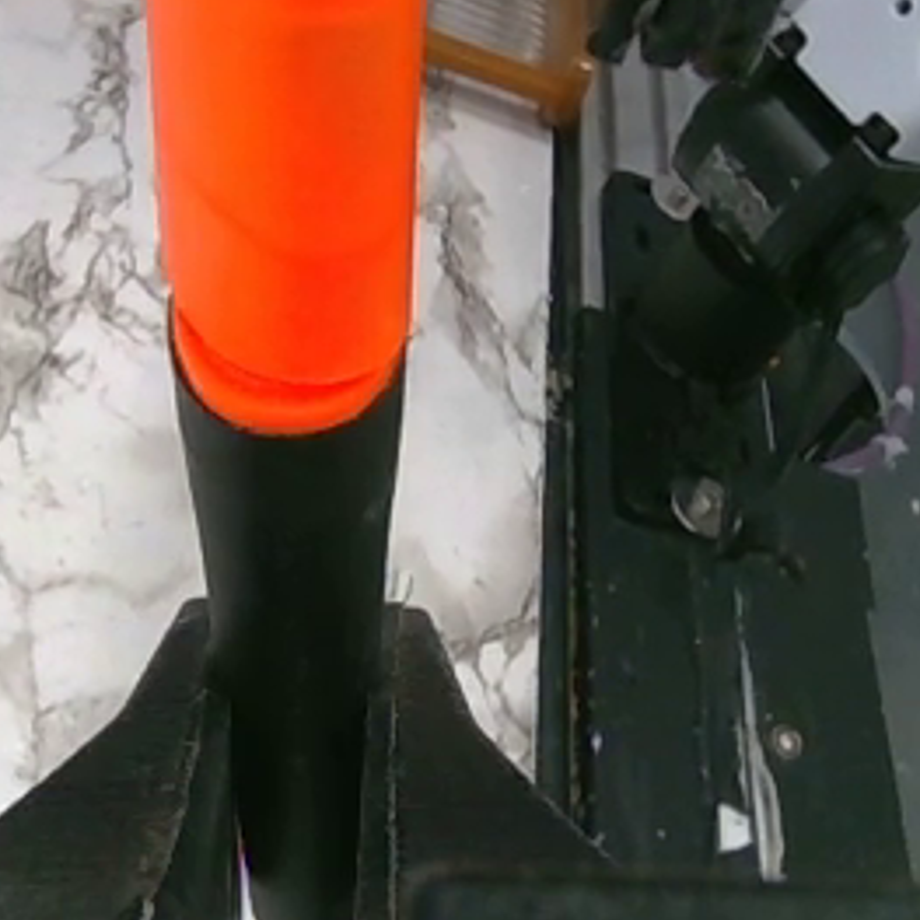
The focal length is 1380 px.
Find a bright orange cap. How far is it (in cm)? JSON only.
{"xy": [281, 12], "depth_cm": 7.2}
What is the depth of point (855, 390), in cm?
61.8
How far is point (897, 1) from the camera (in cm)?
44.8
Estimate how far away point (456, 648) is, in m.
0.472
